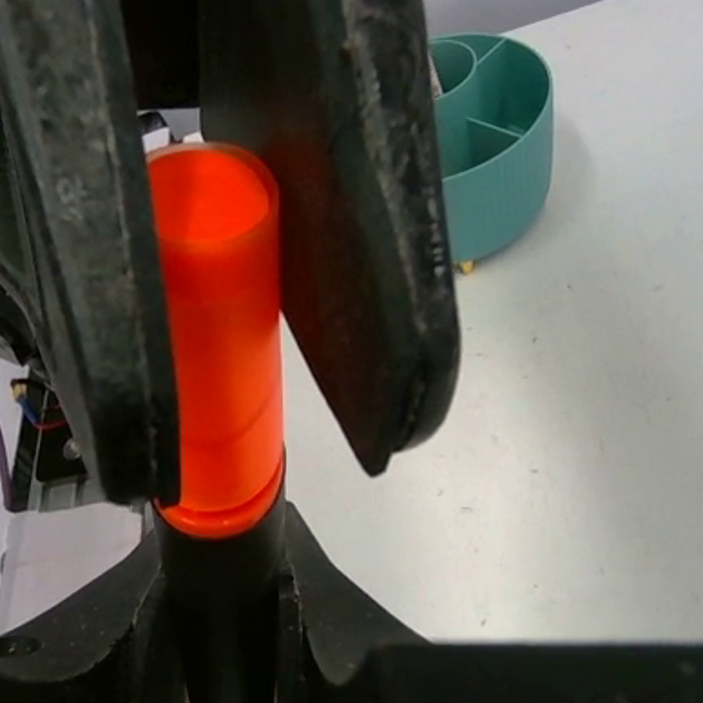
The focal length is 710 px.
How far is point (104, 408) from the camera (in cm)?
4.6
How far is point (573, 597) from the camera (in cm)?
37.2
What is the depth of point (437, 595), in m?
0.397
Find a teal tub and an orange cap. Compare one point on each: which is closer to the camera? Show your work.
Teal tub: at (495, 136), depth ≈ 43.4 cm
Orange cap: at (216, 336), depth ≈ 6.9 cm
Depths: 6.9 < 43.4
Answer: orange cap
